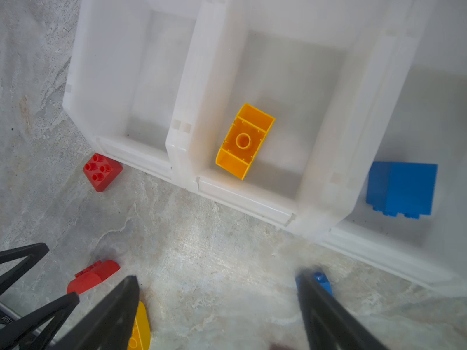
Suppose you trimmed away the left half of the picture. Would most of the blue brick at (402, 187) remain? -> yes
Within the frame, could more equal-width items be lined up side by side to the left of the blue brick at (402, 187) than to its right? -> yes
